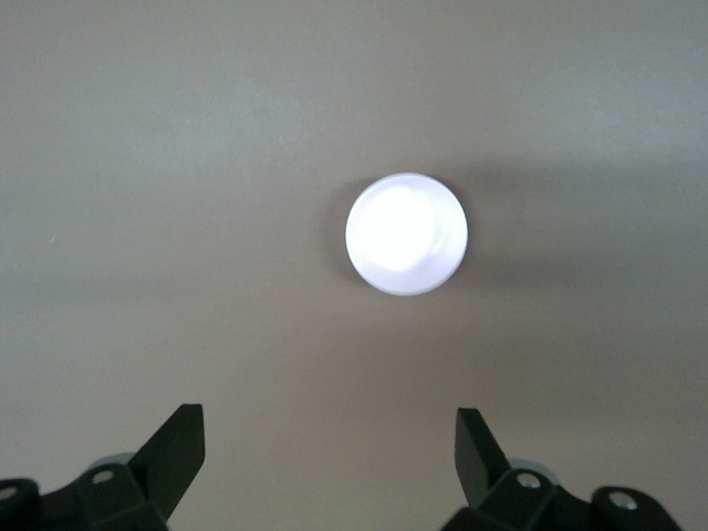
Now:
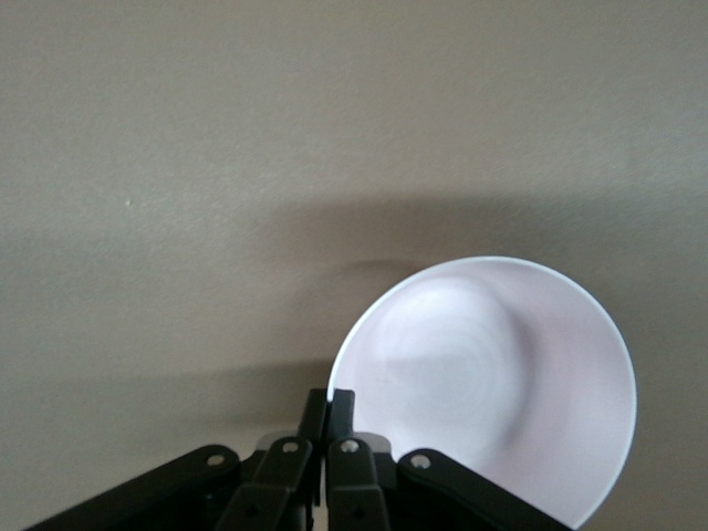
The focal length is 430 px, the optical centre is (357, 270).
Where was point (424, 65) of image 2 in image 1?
[409, 86]
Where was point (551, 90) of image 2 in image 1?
[465, 97]
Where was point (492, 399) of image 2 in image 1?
[431, 234]
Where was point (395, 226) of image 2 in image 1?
[393, 157]
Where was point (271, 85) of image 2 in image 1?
[343, 93]
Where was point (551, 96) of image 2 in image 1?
[465, 100]
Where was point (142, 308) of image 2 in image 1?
[284, 188]
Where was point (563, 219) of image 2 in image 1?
[468, 156]
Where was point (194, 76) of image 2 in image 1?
[310, 88]
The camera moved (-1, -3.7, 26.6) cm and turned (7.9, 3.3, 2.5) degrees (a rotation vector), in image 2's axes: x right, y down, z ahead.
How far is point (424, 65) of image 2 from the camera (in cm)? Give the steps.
In image 1: (409, 86)
Lens distortion: small
Corrected for the turn = (409, 86) rotated by (-7.9, -3.3, -2.5) degrees = (376, 152)
Disparity in y = 152 - 65 = 87 px
Pixels from centre = 152 - 270 = -118 px
Depth = (focal length × move down - pixels from centre × move ahead) / disparity = (430 × (-3.7) - (-118) × 26.6) / 87 = (-1591 - (-3138.8)) / 87 = 1547.8 / 87 = 17.8 cm
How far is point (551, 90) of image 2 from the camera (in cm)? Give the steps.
In image 1: (465, 97)
Lens distortion: small
Corrected for the turn = (465, 97) rotated by (-7.9, -3.3, -2.5) degrees = (429, 161)
Disparity in x = 429 - 551 = -122 px
Pixels from centre = 429 - 357 = 72 px
Depth = (focal length × move right - pixels from centre × move ahead) / disparity = (430 × (-1) - 72 × 26.6) / (-122) = (-430 - 1915.2) / (-122) = -2345.2 / (-122) = 19.2 cm
